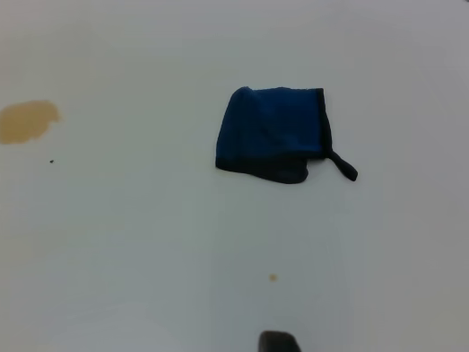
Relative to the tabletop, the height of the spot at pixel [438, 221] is 0.0 cm.
